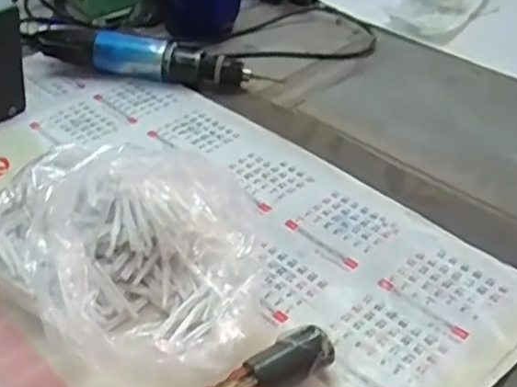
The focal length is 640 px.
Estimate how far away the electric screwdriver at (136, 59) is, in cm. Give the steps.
Edges: (35, 40), (264, 78)
Actual size across the view ≈ 23.0 cm
Size in pixels = √((264 - 35)² + (78 - 40)²) = 232 px
Distance = focal length · actual size / size in pixels = 640 · 23.0 / 232 = 63.4 cm
